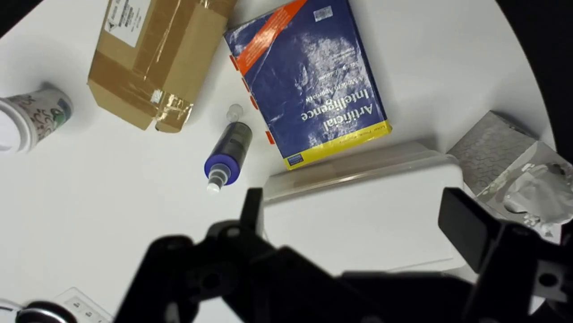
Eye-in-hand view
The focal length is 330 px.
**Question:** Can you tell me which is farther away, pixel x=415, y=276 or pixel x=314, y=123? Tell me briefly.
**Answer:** Between pixel x=415, y=276 and pixel x=314, y=123, the one lying at greater depth is pixel x=314, y=123.

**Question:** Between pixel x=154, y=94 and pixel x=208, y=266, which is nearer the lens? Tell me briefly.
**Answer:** Of the two, pixel x=208, y=266 and pixel x=154, y=94, the one nearest the camera is pixel x=208, y=266.

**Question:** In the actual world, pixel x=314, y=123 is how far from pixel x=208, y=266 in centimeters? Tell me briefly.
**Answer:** The distance separating pixel x=314, y=123 and pixel x=208, y=266 is roughly 43.7 centimeters.

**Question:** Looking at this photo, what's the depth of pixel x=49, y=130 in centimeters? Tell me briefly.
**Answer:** Along the camera's viewing axis, pixel x=49, y=130 is 50.9 centimeters out.

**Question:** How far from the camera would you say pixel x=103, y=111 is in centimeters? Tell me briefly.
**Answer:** Looking through the camera, pixel x=103, y=111 is about 57.9 centimeters away.

